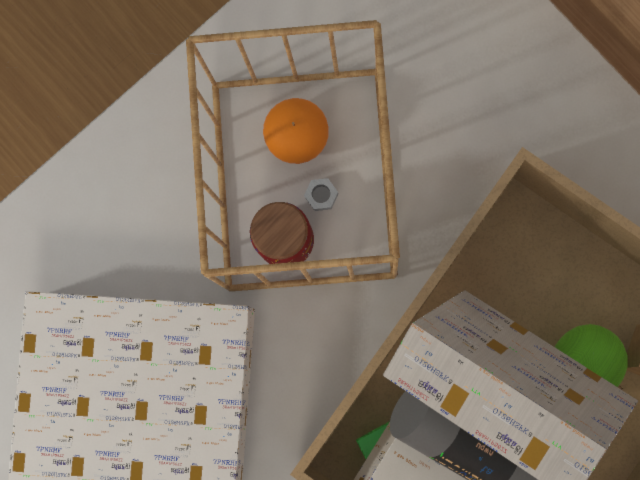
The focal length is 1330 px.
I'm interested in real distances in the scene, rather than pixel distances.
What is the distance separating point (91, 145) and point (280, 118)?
8.85 inches

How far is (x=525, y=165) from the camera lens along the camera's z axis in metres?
1.350

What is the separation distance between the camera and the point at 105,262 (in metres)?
1.460

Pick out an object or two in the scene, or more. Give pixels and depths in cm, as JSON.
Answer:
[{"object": "jar", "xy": [281, 233], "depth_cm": 135.6}, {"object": "box", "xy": [510, 389], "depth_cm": 117.6}]

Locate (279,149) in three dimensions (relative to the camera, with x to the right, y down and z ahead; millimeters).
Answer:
(-43, -96, 1410)

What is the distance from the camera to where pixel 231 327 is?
138.0 centimetres

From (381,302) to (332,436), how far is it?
0.504ft

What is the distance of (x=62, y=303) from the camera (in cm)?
139.1

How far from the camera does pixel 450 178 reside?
1.452 metres

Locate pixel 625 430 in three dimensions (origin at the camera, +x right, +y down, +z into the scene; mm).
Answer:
(325, 202, 1410)

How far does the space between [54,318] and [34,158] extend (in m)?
0.850

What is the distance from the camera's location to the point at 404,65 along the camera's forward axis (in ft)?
4.815

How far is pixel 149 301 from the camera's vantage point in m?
1.387

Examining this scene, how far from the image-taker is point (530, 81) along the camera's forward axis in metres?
1.459

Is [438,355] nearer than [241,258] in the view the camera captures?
Yes

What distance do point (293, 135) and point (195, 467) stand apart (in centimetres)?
36.0

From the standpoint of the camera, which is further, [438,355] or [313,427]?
[313,427]

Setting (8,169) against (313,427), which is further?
(8,169)
